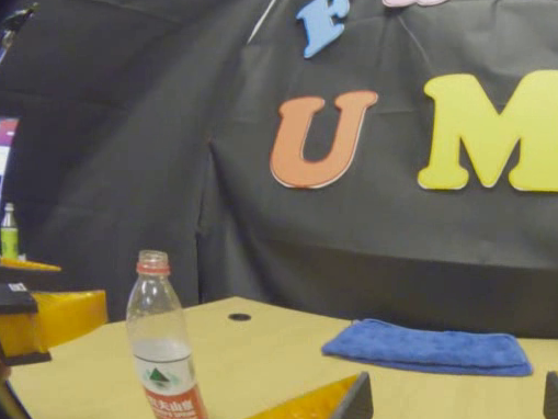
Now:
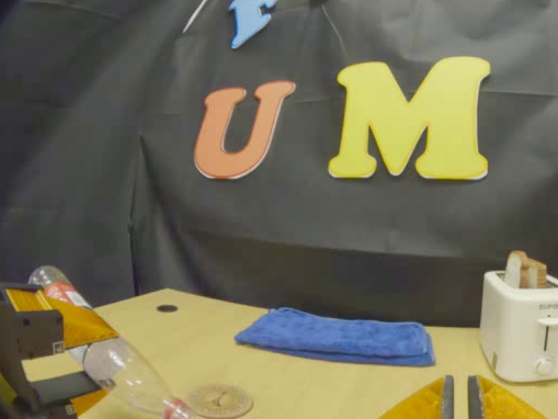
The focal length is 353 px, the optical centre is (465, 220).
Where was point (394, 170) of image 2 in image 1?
[486, 182]
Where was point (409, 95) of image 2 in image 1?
[499, 108]
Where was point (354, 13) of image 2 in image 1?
[433, 25]
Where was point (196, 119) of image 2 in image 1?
[271, 127]
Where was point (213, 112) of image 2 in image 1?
[289, 121]
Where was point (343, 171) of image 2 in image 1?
[434, 182]
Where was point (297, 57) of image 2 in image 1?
[377, 67]
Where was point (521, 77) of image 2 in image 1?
out of view
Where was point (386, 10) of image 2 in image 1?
[466, 22]
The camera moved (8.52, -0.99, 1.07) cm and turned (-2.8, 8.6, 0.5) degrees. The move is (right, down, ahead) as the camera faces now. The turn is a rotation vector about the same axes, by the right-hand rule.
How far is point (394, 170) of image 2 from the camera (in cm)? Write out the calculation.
Same point in image 1: (486, 182)
Lens distortion: too large to triangulate
Depth ≈ 72.1 cm
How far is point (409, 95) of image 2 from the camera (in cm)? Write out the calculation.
Same point in image 1: (499, 108)
Lens distortion: too large to triangulate
Depth ≈ 72.2 cm
